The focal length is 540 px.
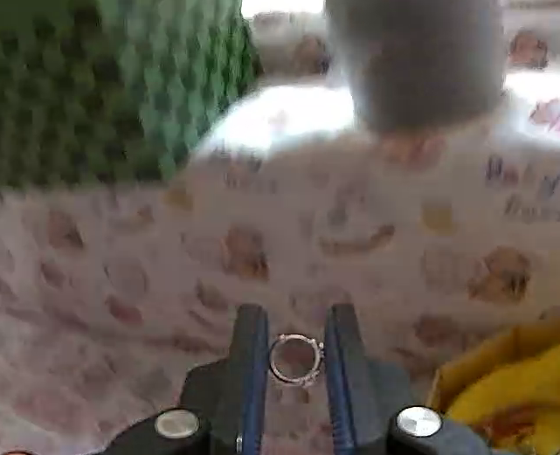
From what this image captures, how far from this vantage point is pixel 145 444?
7.3 cm

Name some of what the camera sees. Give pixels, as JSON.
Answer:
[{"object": "thin silver ring", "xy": [294, 360]}]

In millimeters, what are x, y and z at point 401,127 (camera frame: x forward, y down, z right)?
(228, -44, 53)

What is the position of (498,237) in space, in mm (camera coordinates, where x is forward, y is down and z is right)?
(220, 6, 95)

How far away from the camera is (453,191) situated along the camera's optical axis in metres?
0.214

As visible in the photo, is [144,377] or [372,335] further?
[144,377]

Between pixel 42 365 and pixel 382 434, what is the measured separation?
35.8 centimetres

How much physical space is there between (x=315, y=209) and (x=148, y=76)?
0.099 m

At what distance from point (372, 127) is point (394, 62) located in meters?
0.034

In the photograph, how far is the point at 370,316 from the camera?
278 millimetres

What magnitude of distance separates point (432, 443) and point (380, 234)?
17.9 centimetres

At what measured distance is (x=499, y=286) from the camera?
0.240 metres

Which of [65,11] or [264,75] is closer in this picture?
[65,11]

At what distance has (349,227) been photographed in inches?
9.86

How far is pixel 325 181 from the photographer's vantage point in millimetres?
240

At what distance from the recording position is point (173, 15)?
0.806 feet

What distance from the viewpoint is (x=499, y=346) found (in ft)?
0.810

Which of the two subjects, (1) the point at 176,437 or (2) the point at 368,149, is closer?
(1) the point at 176,437
